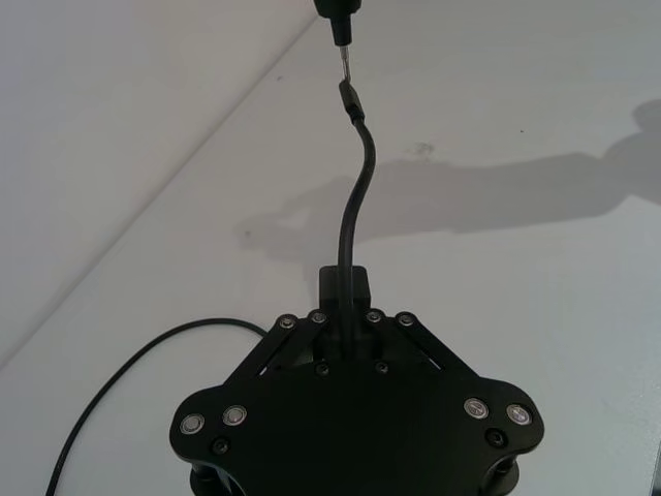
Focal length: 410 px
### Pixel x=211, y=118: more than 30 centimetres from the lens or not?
Yes

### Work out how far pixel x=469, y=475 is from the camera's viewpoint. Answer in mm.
86 millimetres

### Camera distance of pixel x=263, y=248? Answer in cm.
37.5 centimetres

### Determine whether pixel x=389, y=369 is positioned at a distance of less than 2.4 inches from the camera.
No

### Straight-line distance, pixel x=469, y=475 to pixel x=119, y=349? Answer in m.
0.343 metres

